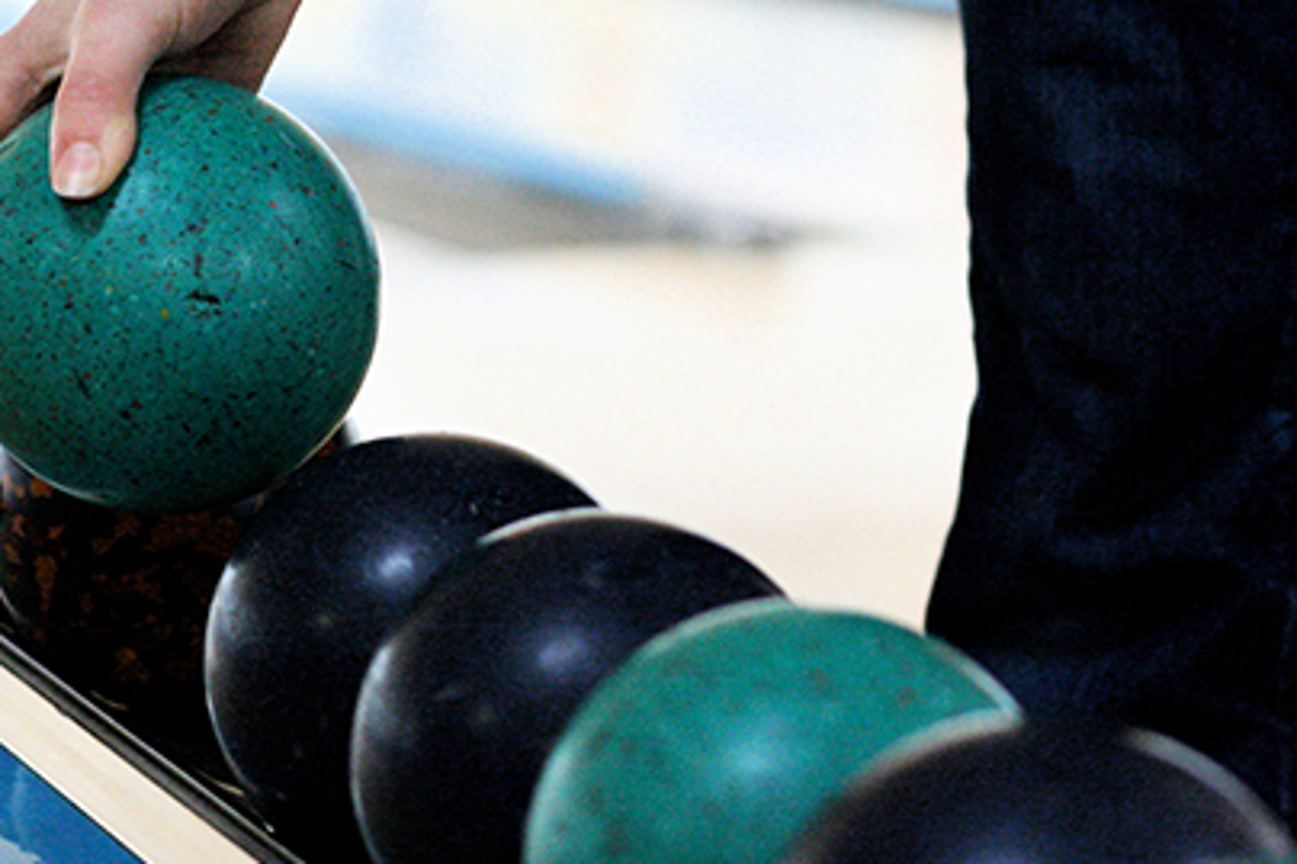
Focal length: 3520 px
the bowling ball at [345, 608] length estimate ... 11.5 centimeters
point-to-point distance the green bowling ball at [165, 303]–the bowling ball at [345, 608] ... 9.9 centimeters
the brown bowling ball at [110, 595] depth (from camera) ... 108.7 centimeters
